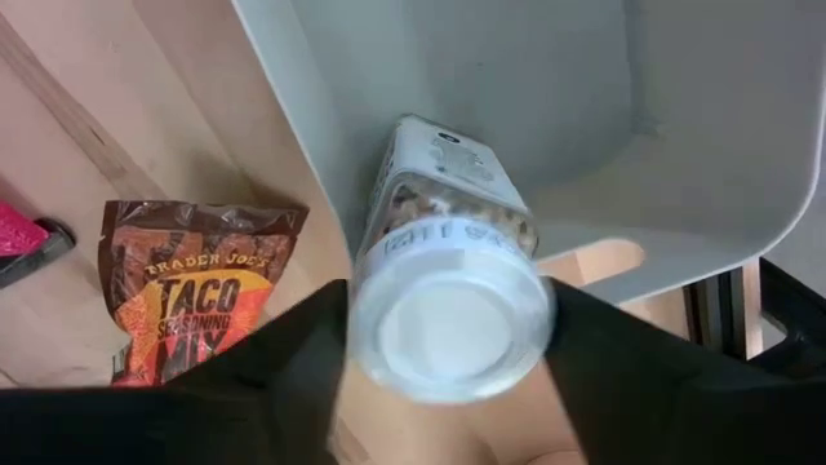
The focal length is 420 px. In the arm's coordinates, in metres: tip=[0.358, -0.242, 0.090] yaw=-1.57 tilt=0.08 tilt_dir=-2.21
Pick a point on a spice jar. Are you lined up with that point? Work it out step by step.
Spice jar: pixel (452, 314)
Going straight down, the gripper lands at: (451, 302)
Gap right in the picture: about -0.003 m
Gap up in the picture: about 0.008 m, ignoring height (the point only appears below the landing spot because of the viewpoint)
Picture right, in the arm's axes = (cos(yaw), sin(yaw)) = (cos(-1.57), sin(-1.57)) = (0.001, -1.000)
Picture up, in the arm's axes = (-sin(yaw), cos(yaw)) = (1.000, 0.001)
Move = gap right * picture right + gap up * picture up = -0.003 * (0.001, -1.000) + 0.008 * (1.000, 0.001) = (0.008, 0.003) m
New position = tip + move = (0.358, -0.242) + (0.008, 0.003) = (0.366, -0.239) m
Length of the move = sqrt(0.008^2 + 0.003^2) = 0.009 m
Lined up (within 0.02 m)? 0.009 < 0.02, so yes
